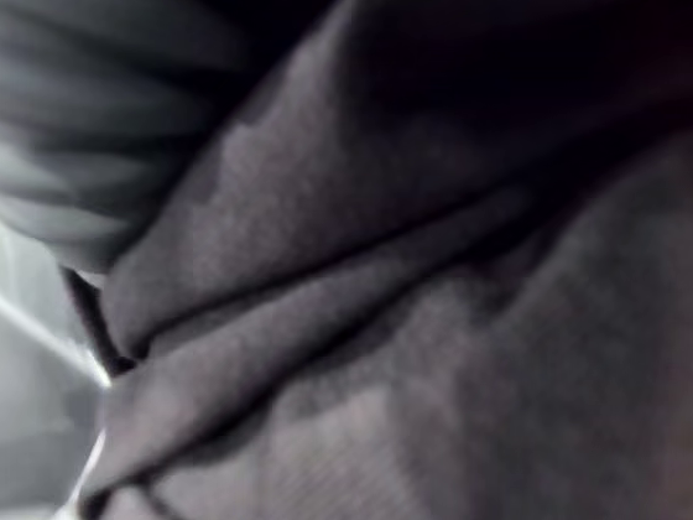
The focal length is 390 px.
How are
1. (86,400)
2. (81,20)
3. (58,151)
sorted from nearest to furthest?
(81,20) < (58,151) < (86,400)

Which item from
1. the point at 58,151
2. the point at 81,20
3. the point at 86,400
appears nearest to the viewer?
the point at 81,20

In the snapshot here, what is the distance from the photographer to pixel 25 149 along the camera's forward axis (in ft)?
0.226

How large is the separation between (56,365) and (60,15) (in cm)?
7.6

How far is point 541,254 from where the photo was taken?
0.199 ft

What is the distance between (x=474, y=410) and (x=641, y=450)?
2.0 centimetres

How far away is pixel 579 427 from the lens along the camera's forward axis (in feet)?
0.168

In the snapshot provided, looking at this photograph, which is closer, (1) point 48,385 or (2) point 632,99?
(2) point 632,99

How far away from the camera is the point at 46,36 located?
0.141 feet

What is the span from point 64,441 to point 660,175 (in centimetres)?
12.3

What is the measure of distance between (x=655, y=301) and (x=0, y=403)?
124mm

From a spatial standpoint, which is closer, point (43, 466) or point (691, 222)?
point (691, 222)

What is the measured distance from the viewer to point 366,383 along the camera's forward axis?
2.27 inches

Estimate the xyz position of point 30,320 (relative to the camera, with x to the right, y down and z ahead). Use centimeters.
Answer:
(-7.2, 1.4, 8.6)

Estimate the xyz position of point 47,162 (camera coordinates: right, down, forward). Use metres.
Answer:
(-0.052, -0.017, 0.068)

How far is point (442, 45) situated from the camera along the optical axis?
0.055 meters

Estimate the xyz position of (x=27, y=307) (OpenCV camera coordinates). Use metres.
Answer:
(-0.069, 0.010, 0.082)

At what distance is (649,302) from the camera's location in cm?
5.5

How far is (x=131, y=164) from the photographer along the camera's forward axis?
0.060m

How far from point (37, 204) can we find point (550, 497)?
0.302 feet

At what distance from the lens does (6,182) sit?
0.215 feet

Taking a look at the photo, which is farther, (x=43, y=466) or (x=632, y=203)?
(x=43, y=466)

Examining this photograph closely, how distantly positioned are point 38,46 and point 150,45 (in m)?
0.013
